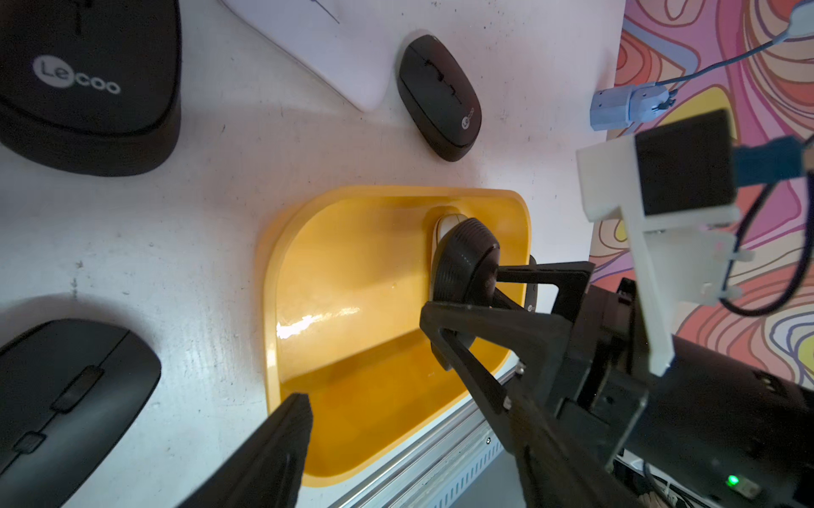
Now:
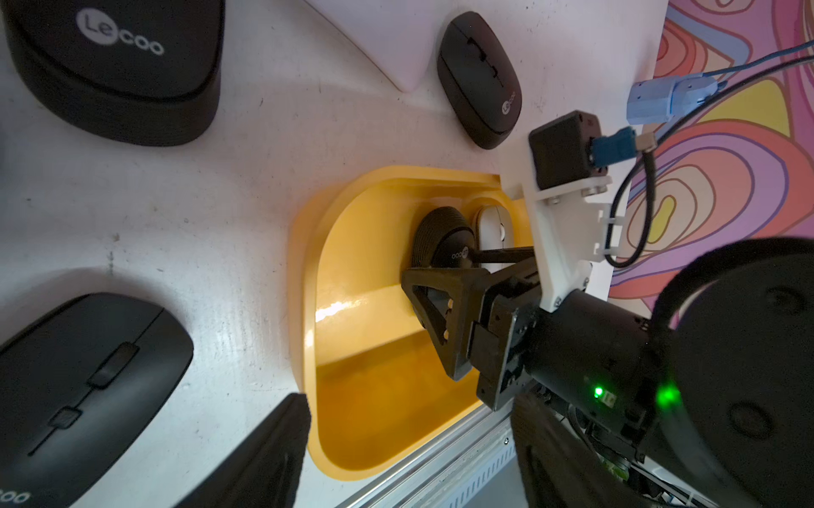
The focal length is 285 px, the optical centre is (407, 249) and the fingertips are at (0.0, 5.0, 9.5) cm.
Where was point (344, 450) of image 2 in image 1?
[318, 457]
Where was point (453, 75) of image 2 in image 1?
[412, 94]
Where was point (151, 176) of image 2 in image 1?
[113, 204]
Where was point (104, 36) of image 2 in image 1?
[61, 80]
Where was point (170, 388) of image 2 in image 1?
[138, 408]
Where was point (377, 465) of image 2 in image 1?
[349, 469]
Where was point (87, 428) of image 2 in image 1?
[52, 451]
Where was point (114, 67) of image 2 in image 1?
[72, 108]
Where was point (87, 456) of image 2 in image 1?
[52, 479]
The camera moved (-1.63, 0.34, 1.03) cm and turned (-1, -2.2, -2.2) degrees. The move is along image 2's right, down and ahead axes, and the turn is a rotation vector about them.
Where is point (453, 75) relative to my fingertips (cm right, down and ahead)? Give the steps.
Same point in image 1: (412, 94)
Lens distortion: small
With the camera's turn undone = (412, 94) rotated by (1, 2.2, 2.2) degrees = (429, 88)
Disparity in x = 429 − 453 = -24 px
Pixels from centre = 429 − 407 = 22 px
Depth = (focal length × move right − pixels from centre × move ahead) / disparity = (285 × (-1.63) − 22 × 1.03) / (-24) = (-464.55 − 22.66) / (-24) = -487.21 / (-24) = 20.3 cm
Right of the camera ≈ 3.3 cm
Down from the camera ≈ -11.7 cm
Offset = (right, down, depth) − fingertips = (3.3, -11.7, 20.3) − (0.0, 5.0, 9.5) = (3.3, -16.7, 10.8) cm
If I closed now, would that point be between the fingertips? no
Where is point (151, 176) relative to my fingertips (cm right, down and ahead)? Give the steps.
Same point in image 1: (113, 204)
Lens distortion: small
With the camera's turn undone = (113, 204) rotated by (1, 2.2, 2.2) degrees = (136, 190)
Disparity in x = 136 − 151 = -15 px
Pixels from centre = 136 − 407 = -271 px
Depth = (focal length × move right − pixels from centre × move ahead) / disparity = (285 × (-1.63) − (-271) × 1.03) / (-15) = (-464.55 − (-279.13)) / (-15) = -185.42 / (-15) = 12.4 cm
Right of the camera ≈ -11.2 cm
Down from the camera ≈ -3.0 cm
Offset = (right, down, depth) − fingertips = (-11.2, -3.0, 12.4) − (0.0, 5.0, 9.5) = (-11.2, -8.0, 2.9) cm
If I closed now, would that point be between the fingertips? no
